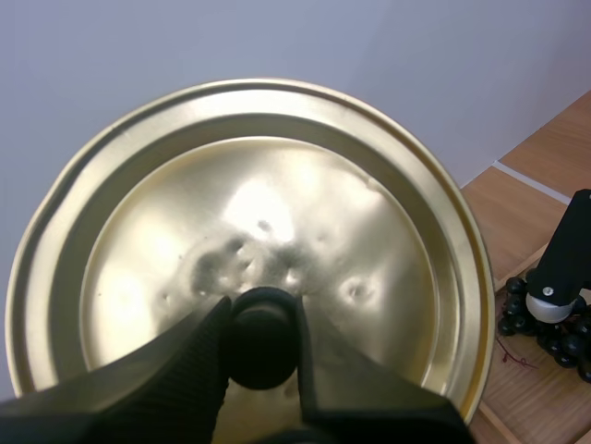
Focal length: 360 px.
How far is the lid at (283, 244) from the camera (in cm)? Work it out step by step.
Actual size ~ 17.0 cm
Edges: (27, 229), (486, 257)
Size in pixels = sqrt((486 - 27)**2 + (257 - 229)**2) = 460 px
Depth = focal length * actual size / size in pixels = 360 * 17.0 / 460 = 13.3 cm
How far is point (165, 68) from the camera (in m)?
0.256
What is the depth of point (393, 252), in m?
0.147
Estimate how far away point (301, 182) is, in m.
0.146
